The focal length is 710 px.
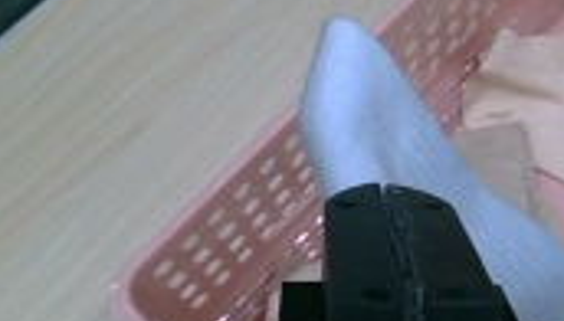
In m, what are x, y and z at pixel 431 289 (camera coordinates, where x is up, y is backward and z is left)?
(-0.015, -0.083, -0.018)

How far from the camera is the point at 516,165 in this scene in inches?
12.87

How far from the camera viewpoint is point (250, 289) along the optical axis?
34.9 centimetres

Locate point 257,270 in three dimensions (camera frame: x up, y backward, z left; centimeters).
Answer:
(-5.4, -35.0, 1.2)

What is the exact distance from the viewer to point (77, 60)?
1.433ft

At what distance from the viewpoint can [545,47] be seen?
1.200 feet

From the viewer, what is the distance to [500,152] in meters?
0.33

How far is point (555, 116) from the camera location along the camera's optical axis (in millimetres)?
357

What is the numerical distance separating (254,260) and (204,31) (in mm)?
153

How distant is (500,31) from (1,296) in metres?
0.30

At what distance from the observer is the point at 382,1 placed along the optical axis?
0.42 m

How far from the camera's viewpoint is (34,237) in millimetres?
390

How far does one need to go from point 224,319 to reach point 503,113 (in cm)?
17.6

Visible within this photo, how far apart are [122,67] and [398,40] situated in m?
0.18

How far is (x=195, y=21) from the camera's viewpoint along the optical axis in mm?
433

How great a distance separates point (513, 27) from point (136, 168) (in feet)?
0.72

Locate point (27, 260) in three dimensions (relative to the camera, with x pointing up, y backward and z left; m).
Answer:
(-0.054, -0.384, 0.135)
